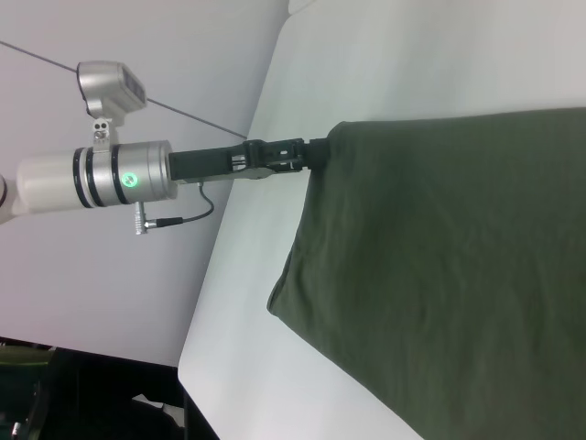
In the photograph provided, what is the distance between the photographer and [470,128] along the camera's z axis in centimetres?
42.2

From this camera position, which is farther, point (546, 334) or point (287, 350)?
point (287, 350)

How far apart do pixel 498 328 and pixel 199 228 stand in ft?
2.163

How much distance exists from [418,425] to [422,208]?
16.3 centimetres

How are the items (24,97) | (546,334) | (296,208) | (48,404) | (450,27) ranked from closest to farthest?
(546,334) → (450,27) → (296,208) → (24,97) → (48,404)

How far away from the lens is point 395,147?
501 millimetres

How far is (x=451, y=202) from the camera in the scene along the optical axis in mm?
418

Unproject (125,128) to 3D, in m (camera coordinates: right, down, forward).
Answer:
(-0.269, -0.146, 0.867)

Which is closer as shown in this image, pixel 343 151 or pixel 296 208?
pixel 343 151

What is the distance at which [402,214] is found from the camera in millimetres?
465

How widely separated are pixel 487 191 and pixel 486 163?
22 millimetres

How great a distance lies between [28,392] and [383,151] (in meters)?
1.394

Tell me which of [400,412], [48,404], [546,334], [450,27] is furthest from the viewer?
[48,404]

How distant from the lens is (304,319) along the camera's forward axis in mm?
555

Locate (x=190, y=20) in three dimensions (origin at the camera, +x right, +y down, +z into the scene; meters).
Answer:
(-0.171, -0.320, 0.886)

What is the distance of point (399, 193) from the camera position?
47.6 centimetres

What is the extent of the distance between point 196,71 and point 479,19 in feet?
1.810

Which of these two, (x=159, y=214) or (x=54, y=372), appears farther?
(x=54, y=372)

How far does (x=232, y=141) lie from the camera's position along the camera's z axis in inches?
37.07

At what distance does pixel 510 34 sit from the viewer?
415 mm

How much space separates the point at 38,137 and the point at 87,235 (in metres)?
0.160

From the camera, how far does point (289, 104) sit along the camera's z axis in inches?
30.99

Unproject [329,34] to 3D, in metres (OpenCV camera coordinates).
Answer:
(0.040, -0.245, 0.726)
